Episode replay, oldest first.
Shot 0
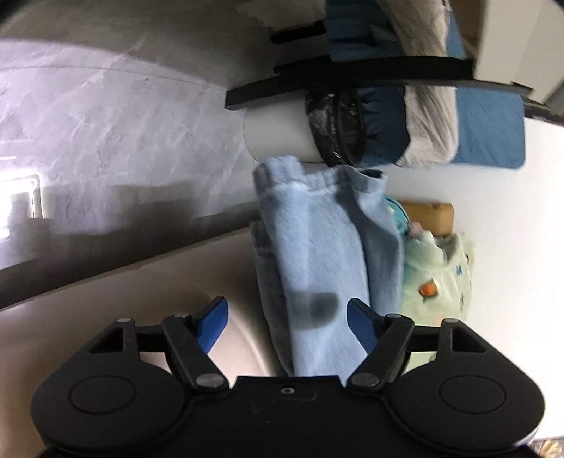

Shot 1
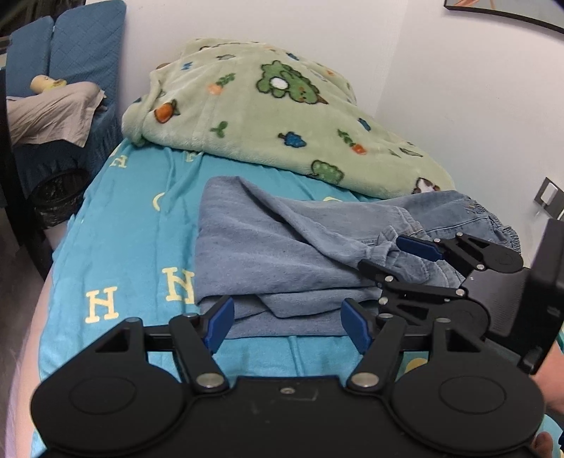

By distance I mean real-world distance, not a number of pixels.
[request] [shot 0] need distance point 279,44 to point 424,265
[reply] It's about 78.9 cm.
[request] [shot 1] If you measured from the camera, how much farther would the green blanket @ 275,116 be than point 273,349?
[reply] 30.0 cm behind.
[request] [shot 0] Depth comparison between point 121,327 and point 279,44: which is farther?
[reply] Point 279,44.
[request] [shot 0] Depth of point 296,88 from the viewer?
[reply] 47.6 cm.
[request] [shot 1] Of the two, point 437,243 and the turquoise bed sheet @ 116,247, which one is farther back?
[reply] It's the turquoise bed sheet @ 116,247.
